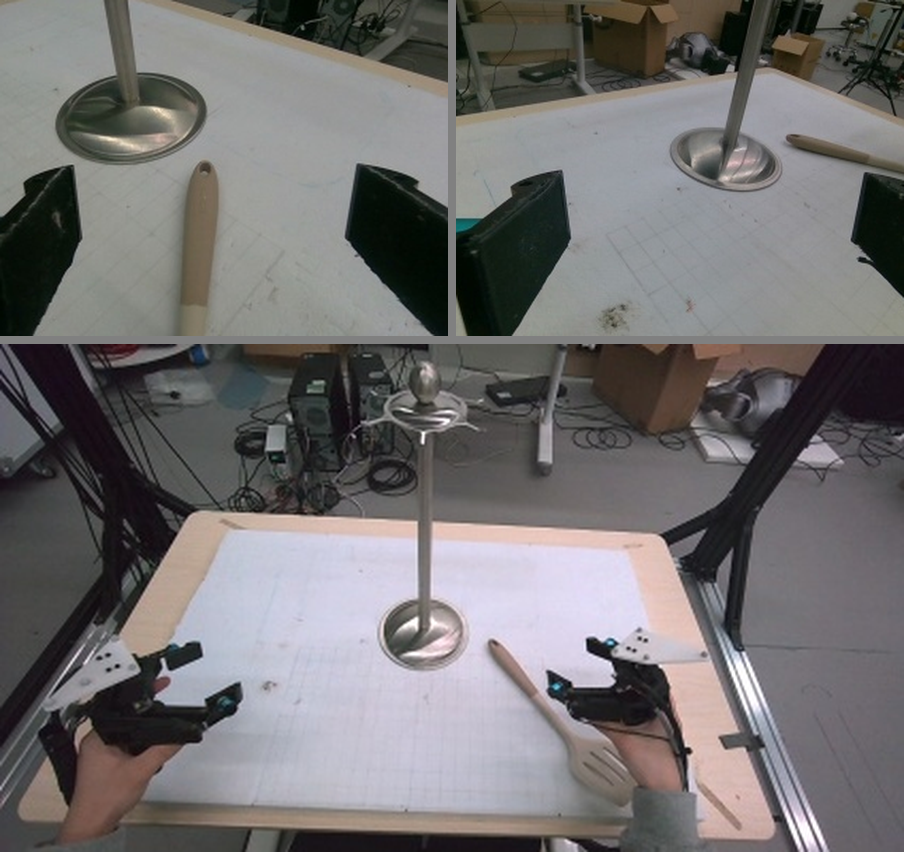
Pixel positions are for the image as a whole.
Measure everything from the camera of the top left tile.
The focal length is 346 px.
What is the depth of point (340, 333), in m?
0.191
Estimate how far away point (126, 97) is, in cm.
32.9
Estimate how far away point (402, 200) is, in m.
0.077
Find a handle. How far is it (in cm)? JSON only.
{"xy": [197, 243], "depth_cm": 22.0}
